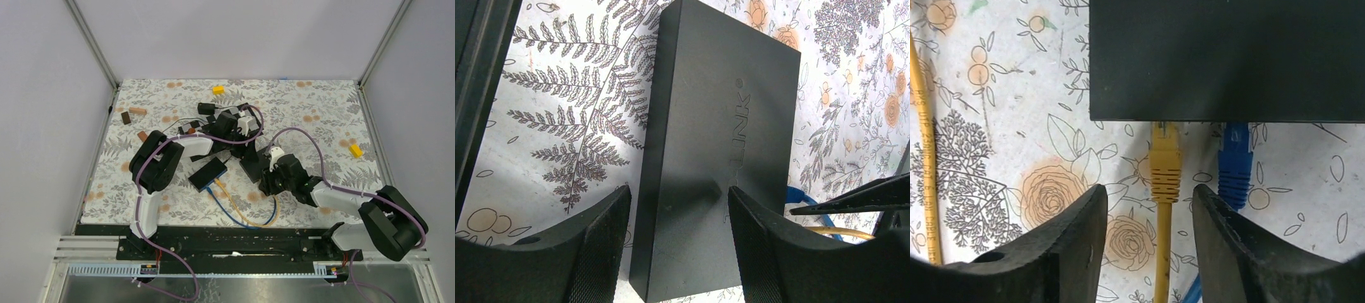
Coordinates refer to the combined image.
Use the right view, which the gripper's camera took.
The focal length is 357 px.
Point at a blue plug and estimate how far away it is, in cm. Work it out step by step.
Position in the image: (1235, 164)
Edge pixels: (1218, 166), (1251, 166)
Size in the image = 1251 - 1218 = 33 px
Real size: about 1.3 cm
Depth = focal length * real size / size in the image = 357 * 1.3 / 33 = 14.1 cm
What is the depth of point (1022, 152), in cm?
18.0
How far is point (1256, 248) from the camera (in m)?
0.08
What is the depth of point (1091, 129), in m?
0.17
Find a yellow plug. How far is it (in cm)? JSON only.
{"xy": [1166, 162], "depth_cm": 14.2}
